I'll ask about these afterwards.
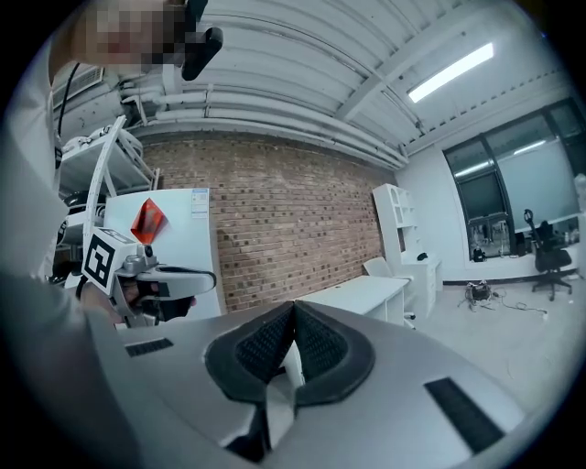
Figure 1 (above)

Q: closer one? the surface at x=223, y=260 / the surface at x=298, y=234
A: The surface at x=223, y=260.
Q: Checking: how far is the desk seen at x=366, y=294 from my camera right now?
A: Roughly 1.05 m.
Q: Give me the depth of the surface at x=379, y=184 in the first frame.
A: Roughly 2.24 m.
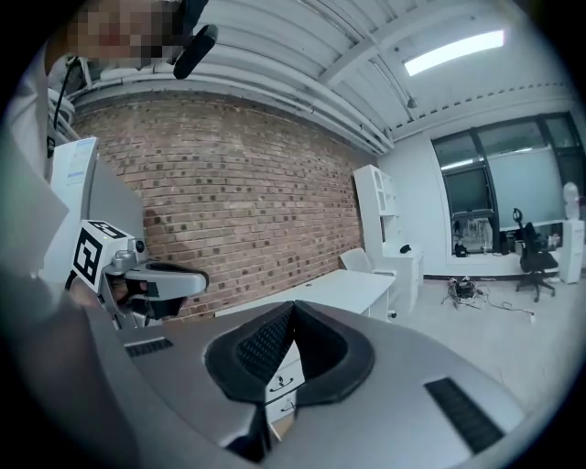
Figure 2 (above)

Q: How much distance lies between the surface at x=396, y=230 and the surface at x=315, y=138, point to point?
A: Roughly 1.86 m.
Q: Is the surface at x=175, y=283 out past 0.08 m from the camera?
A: Yes.
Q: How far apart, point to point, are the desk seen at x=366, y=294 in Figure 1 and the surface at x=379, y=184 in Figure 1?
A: Roughly 2.09 m.
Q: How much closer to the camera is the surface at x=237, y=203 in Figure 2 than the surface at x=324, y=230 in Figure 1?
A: 0.59 m.
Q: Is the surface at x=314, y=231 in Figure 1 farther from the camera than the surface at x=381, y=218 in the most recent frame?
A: No.
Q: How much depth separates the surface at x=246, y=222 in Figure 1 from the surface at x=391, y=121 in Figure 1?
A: Roughly 0.44 m.
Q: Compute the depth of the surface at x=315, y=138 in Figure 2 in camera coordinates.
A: Roughly 1.46 m.
